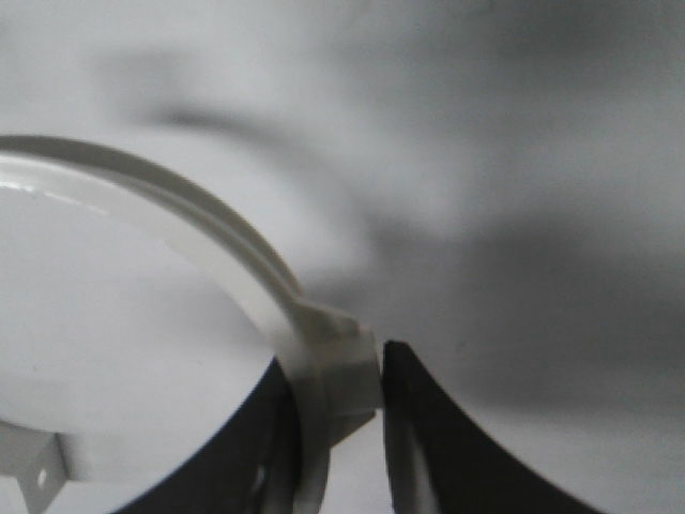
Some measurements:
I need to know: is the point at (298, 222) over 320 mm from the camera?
No.
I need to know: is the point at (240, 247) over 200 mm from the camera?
No.
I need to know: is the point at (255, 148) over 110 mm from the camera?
Yes.
